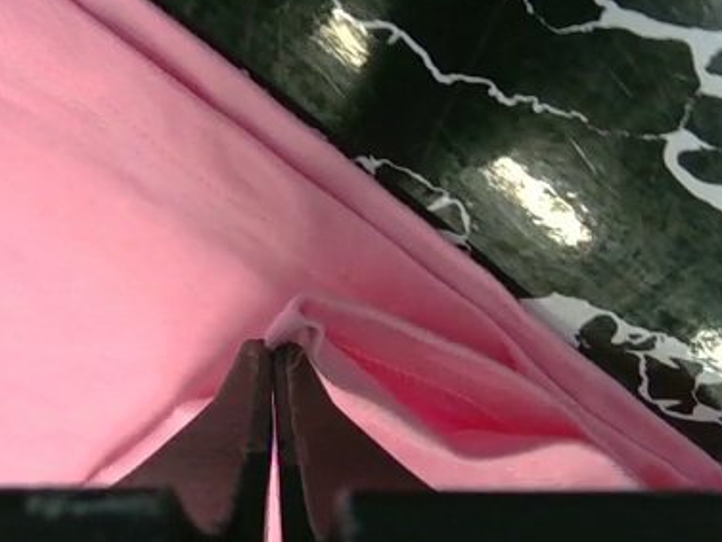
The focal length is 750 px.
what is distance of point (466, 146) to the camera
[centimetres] 13.6 centimetres
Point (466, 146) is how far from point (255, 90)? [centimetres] 4.0 centimetres
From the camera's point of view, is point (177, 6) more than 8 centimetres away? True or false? True
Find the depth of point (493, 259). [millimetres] 153 millimetres
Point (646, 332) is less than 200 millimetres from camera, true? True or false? True
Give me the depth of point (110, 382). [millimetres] 210 millimetres
